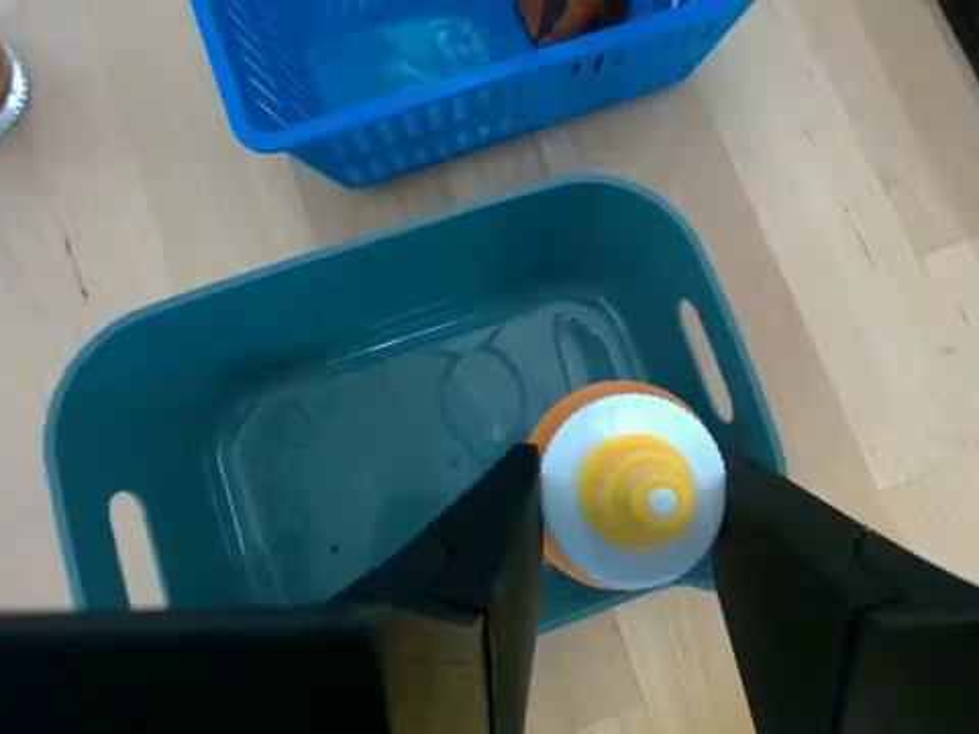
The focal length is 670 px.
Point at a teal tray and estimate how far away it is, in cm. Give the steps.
Pixel: (166, 349)
Edge pixels: (53, 501), (727, 310)
Span in pixels = sqrt((727 - 53)^2 + (501 - 310)^2) = 701 px
True span: about 15.6 cm
Depth = focal length * true span / span in pixels = 670 * 15.6 / 701 = 14.9 cm
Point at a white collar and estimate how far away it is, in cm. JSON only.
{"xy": [570, 474], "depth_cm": 9.1}
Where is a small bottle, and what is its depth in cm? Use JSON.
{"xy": [629, 490], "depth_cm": 8.7}
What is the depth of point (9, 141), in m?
0.217
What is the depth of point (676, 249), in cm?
16.6
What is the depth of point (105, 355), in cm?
14.9
